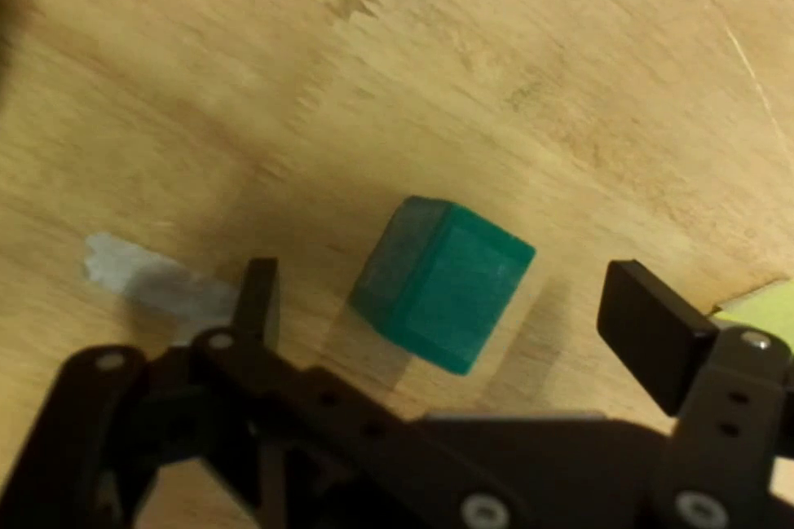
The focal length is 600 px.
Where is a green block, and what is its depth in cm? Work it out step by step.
Pixel: (447, 265)
Edge pixels: (401, 346), (476, 214)
Size in the image = sqrt((476 - 401)^2 + (346 - 214)^2) = 152 px
True size: about 3.3 cm
Depth = focal length * true size / size in the image = 600 * 3.3 / 152 = 13.0 cm
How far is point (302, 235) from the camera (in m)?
0.155
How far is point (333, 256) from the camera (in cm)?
15.7
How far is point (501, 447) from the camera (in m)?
0.089
